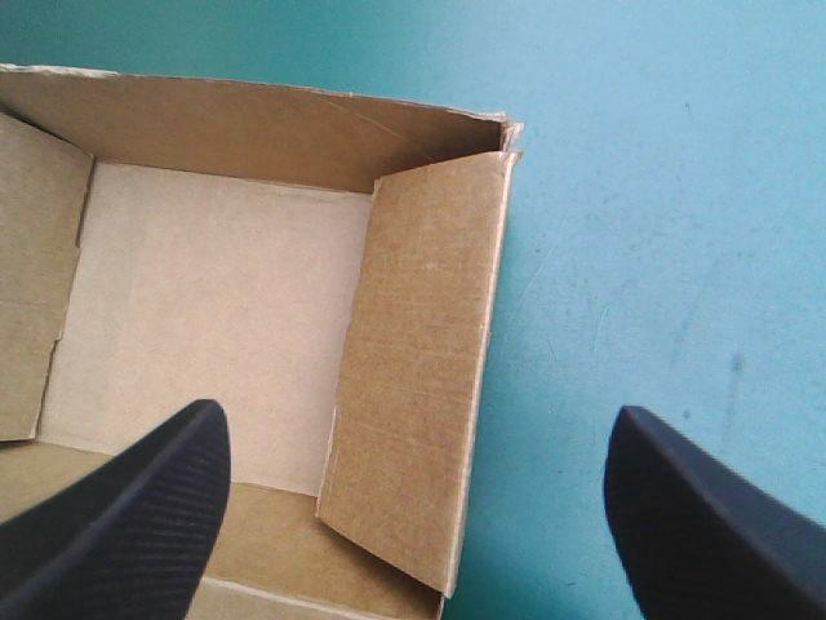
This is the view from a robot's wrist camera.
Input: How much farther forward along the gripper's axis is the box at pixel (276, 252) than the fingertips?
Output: About 259 millimeters
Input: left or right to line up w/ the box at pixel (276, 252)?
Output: Left
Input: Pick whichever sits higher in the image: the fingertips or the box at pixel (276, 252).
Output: The box at pixel (276, 252)
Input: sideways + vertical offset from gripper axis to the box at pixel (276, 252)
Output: 82 millimeters to the left / 46 millimeters down
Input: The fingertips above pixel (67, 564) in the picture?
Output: Yes
